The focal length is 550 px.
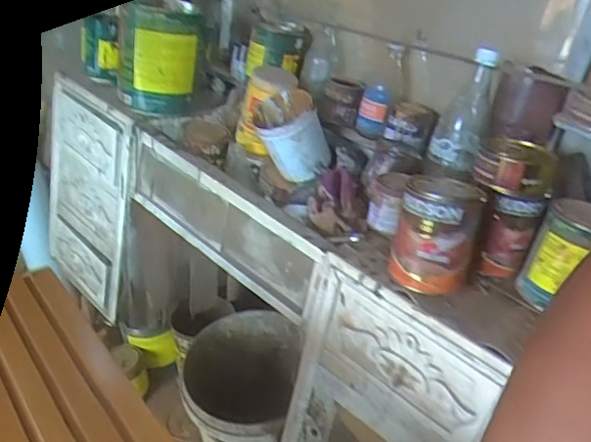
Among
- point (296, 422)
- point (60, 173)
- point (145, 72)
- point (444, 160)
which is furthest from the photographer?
point (60, 173)

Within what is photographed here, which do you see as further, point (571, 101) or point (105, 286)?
point (105, 286)

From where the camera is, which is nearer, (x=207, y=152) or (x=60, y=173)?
(x=207, y=152)

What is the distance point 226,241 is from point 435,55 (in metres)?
0.481

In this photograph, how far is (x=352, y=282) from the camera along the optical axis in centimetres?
79.0

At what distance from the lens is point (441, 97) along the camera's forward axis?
1.078m

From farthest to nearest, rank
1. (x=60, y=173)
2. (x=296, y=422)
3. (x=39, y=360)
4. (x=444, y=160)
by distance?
(x=60, y=173) > (x=296, y=422) > (x=444, y=160) > (x=39, y=360)

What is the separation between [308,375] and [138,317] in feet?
2.048

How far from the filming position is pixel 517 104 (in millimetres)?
811

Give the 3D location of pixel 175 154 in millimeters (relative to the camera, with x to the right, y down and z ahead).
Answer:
(-225, -126, 1031)

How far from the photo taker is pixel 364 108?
3.437ft

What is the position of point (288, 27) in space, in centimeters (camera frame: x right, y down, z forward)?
(-1.4, -38.0, 108.2)

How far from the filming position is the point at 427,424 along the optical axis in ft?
2.529

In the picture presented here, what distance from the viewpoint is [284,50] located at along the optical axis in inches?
43.48

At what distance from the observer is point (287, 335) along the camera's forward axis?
132.6cm

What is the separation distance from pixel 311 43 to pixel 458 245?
22.60 inches

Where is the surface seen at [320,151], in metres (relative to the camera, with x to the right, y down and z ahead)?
(0.046, -0.129, 1.017)

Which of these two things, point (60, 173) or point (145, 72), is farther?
point (60, 173)

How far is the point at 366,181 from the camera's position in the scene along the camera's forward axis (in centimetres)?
94.2

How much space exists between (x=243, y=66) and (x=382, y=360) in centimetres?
71.9

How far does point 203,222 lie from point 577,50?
2.251 ft

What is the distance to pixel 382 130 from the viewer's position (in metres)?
1.029

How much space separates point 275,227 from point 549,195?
414 mm
